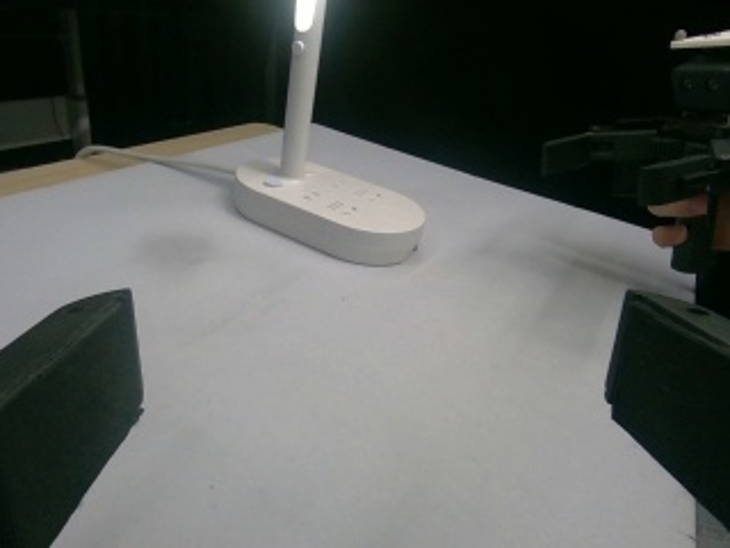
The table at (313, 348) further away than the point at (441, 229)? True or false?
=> false
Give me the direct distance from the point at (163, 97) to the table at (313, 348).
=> 2.201 m
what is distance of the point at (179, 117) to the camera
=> 2.246 m
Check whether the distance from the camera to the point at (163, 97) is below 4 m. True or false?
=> true
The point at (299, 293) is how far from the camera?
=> 0.343 m
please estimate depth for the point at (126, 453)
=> 0.211 m
